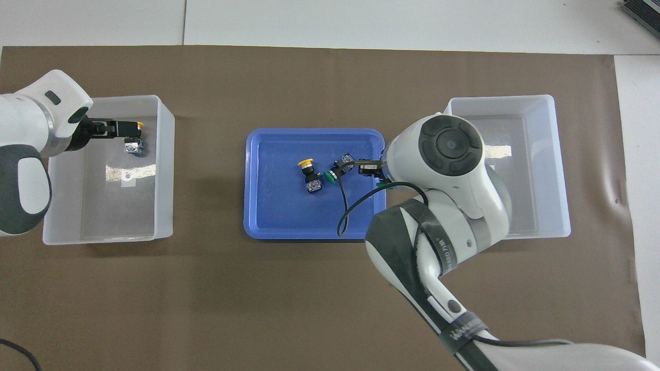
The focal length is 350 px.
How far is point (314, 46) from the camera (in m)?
0.932
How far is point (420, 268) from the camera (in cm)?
39.8
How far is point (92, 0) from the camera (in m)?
0.951
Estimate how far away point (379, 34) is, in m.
0.938
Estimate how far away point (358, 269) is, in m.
0.855
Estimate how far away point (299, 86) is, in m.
0.919
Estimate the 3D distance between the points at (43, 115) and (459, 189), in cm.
54.5
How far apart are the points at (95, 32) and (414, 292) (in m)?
1.040
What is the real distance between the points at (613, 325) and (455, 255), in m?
0.727
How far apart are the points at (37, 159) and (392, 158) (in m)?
0.457
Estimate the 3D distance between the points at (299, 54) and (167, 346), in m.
0.784
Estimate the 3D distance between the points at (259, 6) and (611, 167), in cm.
100.0
